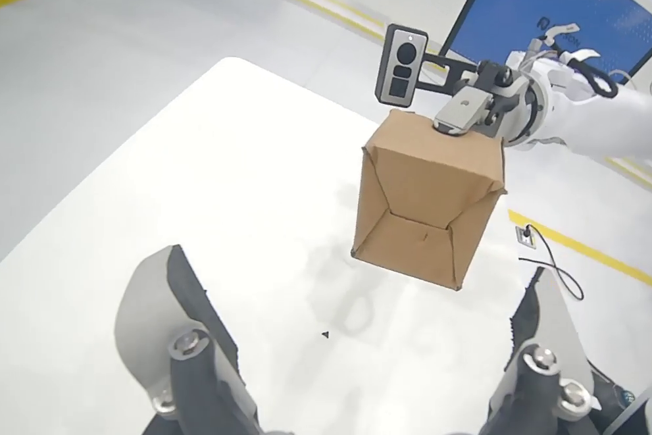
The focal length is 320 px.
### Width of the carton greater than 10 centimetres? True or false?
False.

